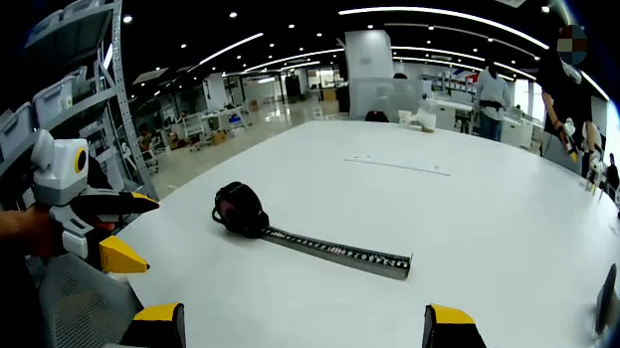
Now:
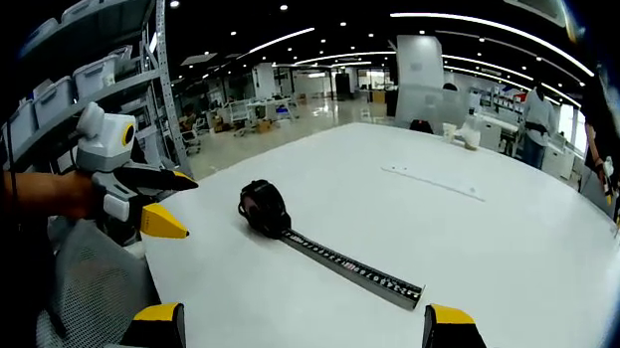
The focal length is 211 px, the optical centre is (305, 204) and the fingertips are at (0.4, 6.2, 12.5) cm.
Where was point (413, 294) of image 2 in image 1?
[403, 264]
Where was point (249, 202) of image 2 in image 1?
[225, 205]
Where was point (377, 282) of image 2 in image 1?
[366, 260]
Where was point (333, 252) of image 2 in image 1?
[317, 240]
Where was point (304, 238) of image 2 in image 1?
[284, 232]
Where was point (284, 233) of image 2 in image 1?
[263, 231]
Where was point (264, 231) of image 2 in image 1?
[243, 232]
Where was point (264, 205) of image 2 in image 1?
[240, 206]
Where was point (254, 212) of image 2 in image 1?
[231, 214]
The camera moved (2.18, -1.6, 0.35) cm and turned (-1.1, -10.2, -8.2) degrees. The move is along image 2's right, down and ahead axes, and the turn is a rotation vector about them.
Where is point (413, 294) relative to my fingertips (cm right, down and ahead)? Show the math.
Same point in image 1: (403, 264)
Lens distortion: too large to triangulate
Depth by eye: about 20.7 cm
Right of the camera: about 12.6 cm
Down from the camera: about 10.4 cm
Offset = (right, down, depth) - fingertips = (12.6, 10.4, 20.7) - (0.4, 6.2, 12.5) = (12.2, 4.2, 8.2) cm
Is that point where the fingertips would close? no
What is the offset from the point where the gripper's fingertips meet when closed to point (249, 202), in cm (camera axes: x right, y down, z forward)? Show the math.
Same point in image 1: (225, 205)
Lens distortion: too large to triangulate
Depth by eye: about 34.1 cm
Right of the camera: about -9.3 cm
Down from the camera: about -0.4 cm
Offset = (right, down, depth) - fingertips = (-9.3, -0.4, 34.1) - (0.4, 6.2, 12.5) = (-9.7, -6.6, 21.6) cm
Is that point where the fingertips would close? no
